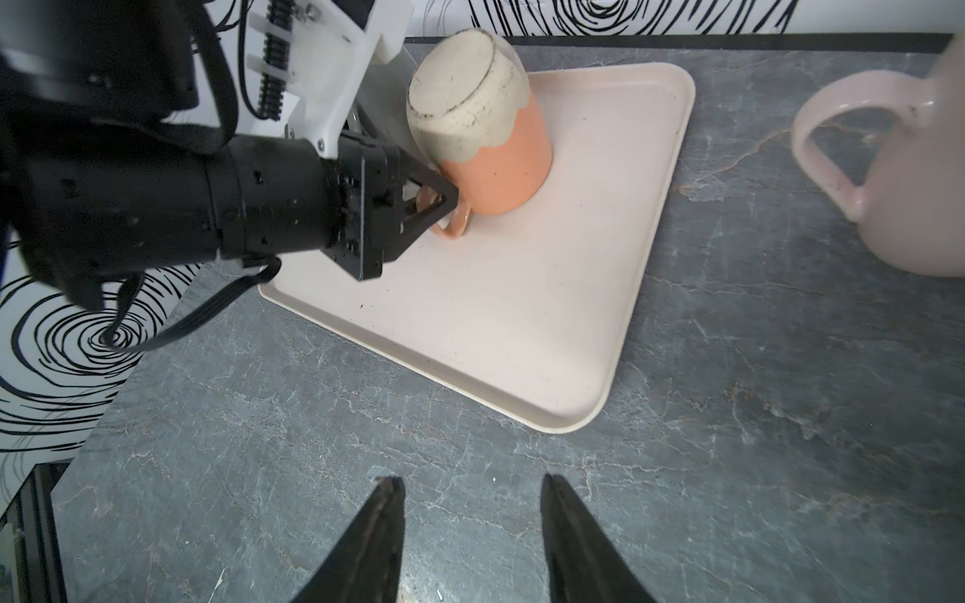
Tell me the along-axis distance from the gripper's tips to the tray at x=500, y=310. [mm]

162 mm

Right or left: which way to slide the gripper toward the tray?

right

